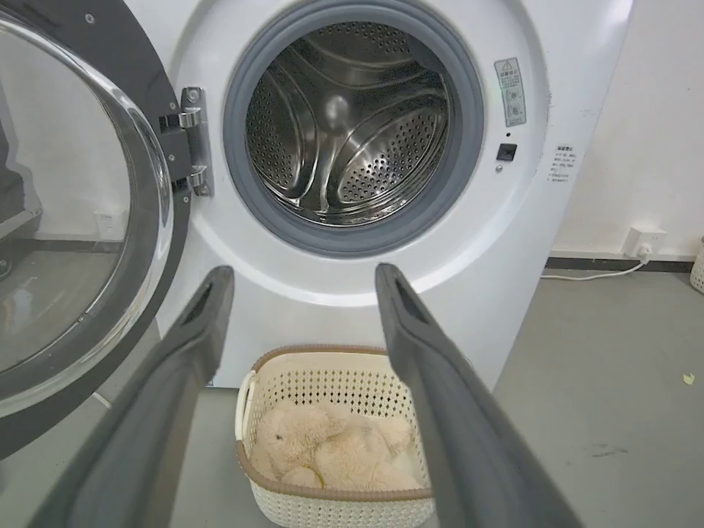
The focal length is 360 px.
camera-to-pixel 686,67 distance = 947 millimetres
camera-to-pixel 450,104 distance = 475 millimetres
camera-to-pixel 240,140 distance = 458 millimetres
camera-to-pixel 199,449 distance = 586 millimetres
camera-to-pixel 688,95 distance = 987 millimetres
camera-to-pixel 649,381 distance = 834 millimetres
